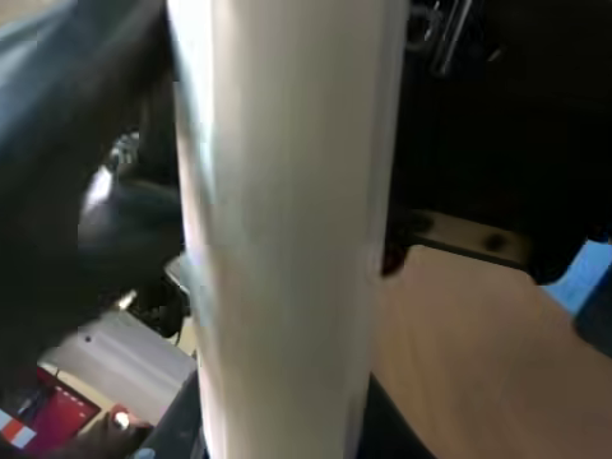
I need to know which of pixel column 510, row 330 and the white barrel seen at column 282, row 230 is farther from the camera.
pixel column 510, row 330
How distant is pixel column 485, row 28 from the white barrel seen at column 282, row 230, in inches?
2.6 inches
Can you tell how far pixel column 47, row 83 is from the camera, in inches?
2.4 inches
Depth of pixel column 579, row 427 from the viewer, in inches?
13.2 inches
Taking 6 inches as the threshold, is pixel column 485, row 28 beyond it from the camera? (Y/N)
N
